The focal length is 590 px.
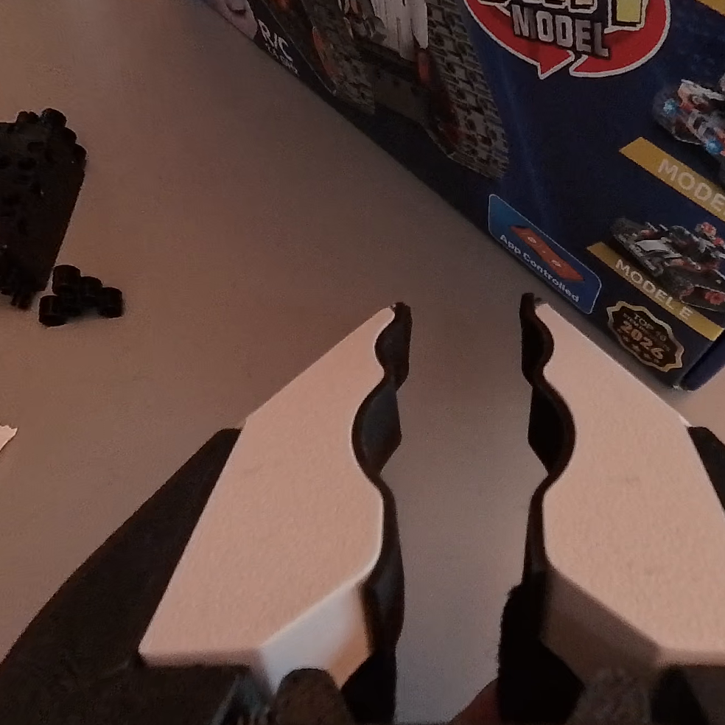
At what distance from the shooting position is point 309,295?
227mm

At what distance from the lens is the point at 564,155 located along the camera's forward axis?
0.162 meters

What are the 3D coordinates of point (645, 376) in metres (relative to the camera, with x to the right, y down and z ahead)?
(0.104, 0.005, 0.201)

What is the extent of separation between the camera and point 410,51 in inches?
7.53

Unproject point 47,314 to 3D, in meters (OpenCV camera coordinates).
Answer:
(-0.102, -0.016, 0.222)

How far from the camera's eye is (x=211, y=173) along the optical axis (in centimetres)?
25.8

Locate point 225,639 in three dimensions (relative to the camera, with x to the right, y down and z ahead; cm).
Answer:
(-1.4, 3.0, 6.7)

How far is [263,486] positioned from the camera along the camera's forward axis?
0.086 m

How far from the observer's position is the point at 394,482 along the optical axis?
0.625 feet

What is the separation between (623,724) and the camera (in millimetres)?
52

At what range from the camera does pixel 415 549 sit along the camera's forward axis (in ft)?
0.591

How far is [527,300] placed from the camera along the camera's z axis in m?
0.139
